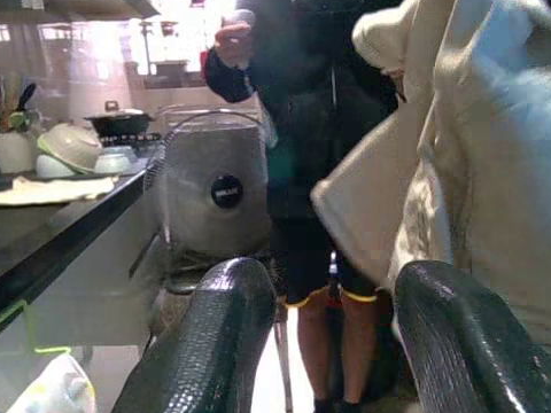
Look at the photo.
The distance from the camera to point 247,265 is 0.09 metres.
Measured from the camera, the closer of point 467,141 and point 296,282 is point 467,141.
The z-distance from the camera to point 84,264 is 0.84 metres.
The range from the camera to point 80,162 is 1.20 metres.
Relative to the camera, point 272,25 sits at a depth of 0.97 metres.
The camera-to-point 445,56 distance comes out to 0.25 metres.
